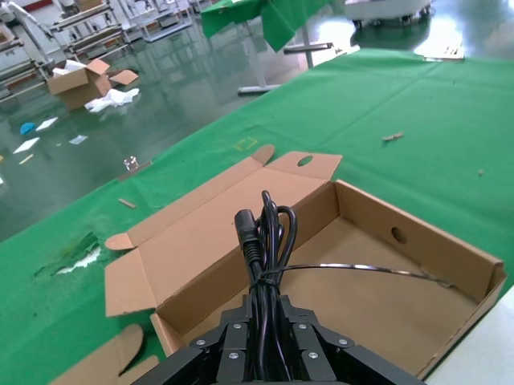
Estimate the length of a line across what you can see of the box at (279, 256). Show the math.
True size ~ 46.6 cm
Opposite edges: (108, 240), (504, 277)
Apparent size = sqrt((504 - 108)**2 + (277 - 240)**2) = 398 px
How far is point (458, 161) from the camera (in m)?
0.410
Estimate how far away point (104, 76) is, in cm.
397.2
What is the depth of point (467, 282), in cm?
26.6
